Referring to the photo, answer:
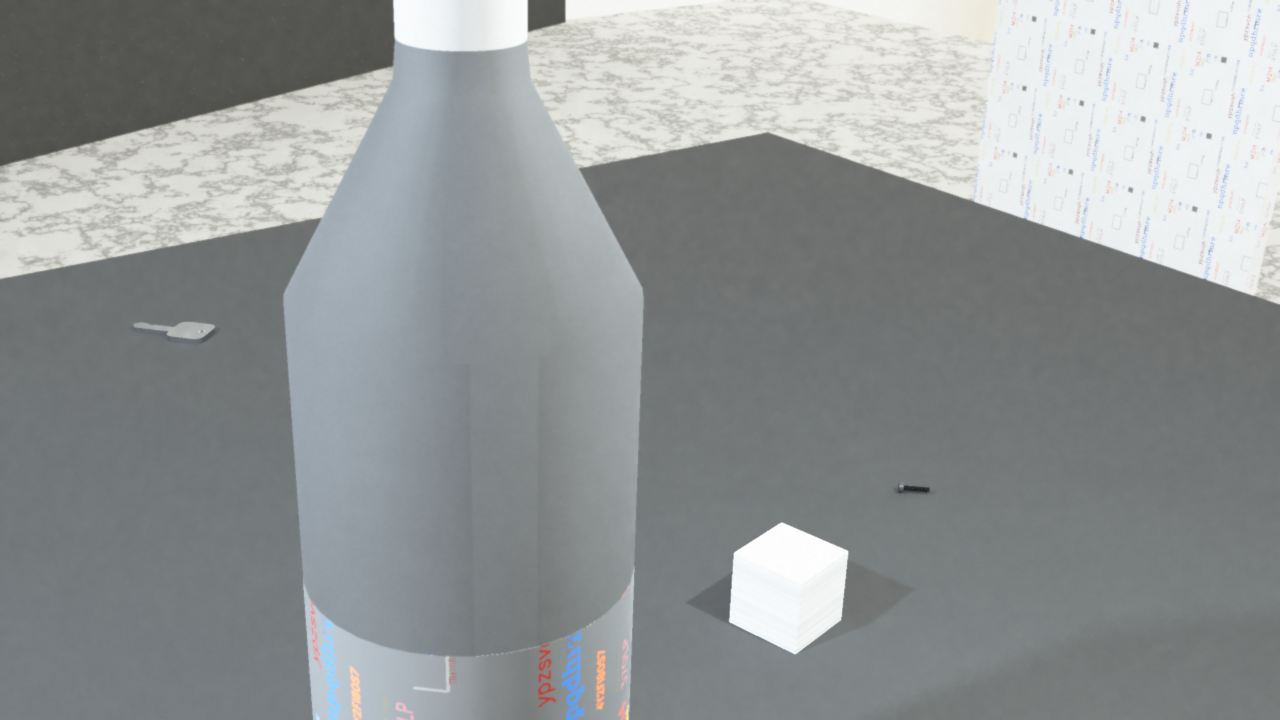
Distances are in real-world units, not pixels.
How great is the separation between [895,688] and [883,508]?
0.492 feet

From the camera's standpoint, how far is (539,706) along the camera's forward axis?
0.367m

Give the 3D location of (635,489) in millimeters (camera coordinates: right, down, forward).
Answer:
(-1, 34, 380)

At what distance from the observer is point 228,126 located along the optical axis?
4383 mm

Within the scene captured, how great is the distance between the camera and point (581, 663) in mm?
371

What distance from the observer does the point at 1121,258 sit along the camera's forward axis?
43.13 inches

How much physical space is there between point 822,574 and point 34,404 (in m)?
0.462

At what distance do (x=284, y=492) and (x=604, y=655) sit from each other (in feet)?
1.297

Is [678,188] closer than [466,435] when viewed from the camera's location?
No

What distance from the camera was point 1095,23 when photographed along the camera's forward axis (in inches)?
86.39

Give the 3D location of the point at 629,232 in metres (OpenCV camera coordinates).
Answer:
(-0.008, -0.097, 1.113)

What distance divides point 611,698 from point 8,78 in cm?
398.4

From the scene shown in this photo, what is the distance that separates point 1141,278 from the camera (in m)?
1.058

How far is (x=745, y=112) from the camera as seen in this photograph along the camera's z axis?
473.2cm

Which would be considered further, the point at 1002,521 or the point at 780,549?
the point at 1002,521

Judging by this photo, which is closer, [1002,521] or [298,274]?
[298,274]

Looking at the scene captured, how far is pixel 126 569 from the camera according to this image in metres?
0.667
